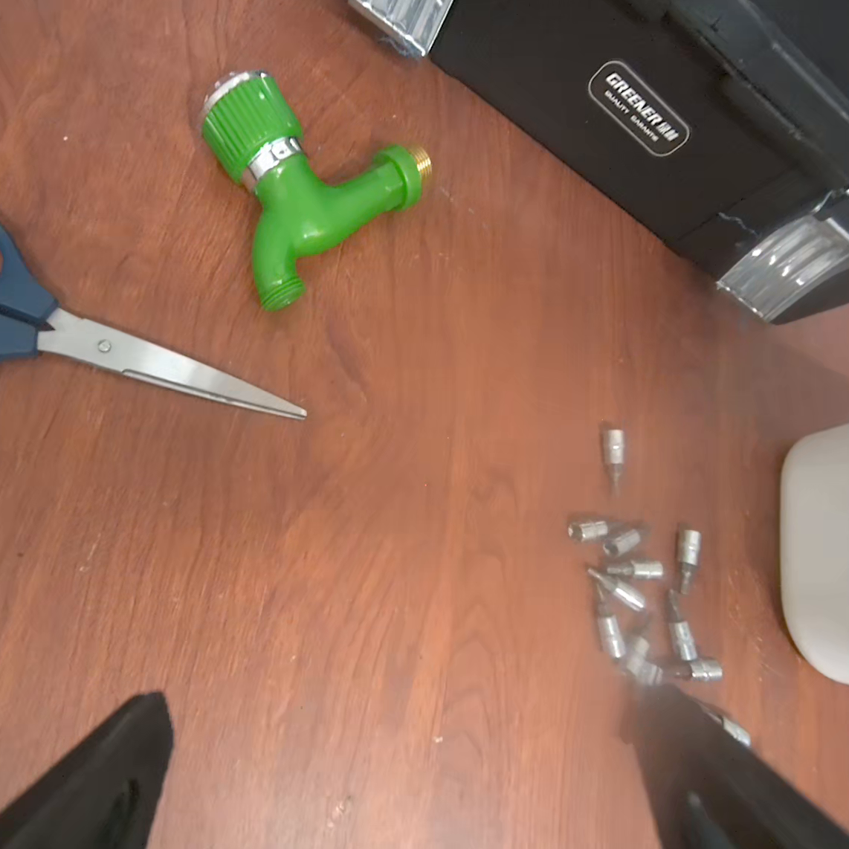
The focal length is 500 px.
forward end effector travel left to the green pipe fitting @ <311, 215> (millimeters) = 166
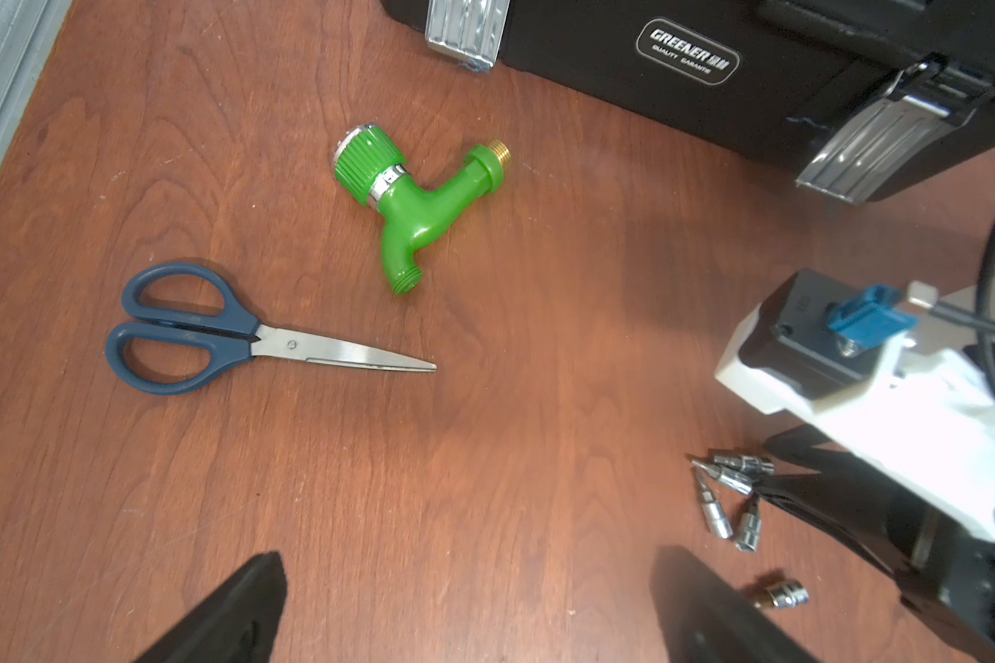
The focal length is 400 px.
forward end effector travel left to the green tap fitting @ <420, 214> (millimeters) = 167
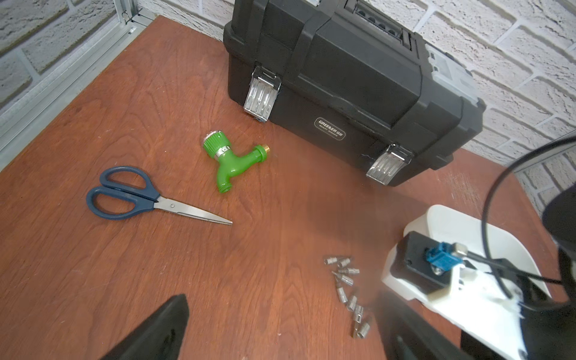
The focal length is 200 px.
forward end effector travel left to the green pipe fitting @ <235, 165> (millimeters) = 221
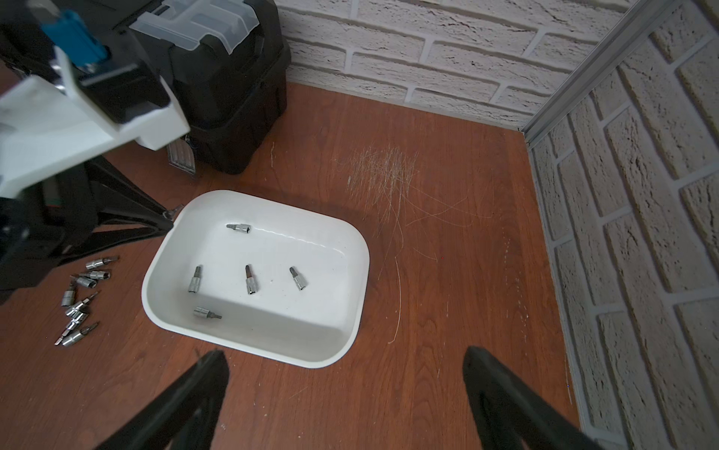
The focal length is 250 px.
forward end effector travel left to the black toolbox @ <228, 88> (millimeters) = 286
